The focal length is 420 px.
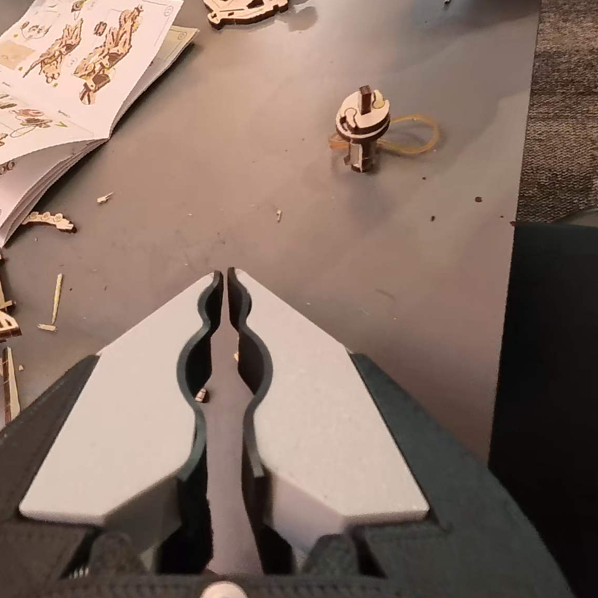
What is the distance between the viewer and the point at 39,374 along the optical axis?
0.175m

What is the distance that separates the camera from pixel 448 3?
24.3 centimetres

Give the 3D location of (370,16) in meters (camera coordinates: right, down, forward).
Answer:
(0.035, -0.152, 0.248)

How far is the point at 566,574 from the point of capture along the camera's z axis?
139mm

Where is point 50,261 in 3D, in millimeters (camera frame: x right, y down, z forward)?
(-132, -20, 203)

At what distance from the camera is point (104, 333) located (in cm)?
18.1

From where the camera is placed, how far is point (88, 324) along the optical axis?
184 mm

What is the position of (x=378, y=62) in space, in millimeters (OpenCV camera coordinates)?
(36, -120, 232)

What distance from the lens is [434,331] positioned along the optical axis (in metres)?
0.167

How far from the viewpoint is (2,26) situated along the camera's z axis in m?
0.311

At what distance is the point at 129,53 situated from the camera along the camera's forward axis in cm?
24.7

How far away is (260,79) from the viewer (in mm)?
240
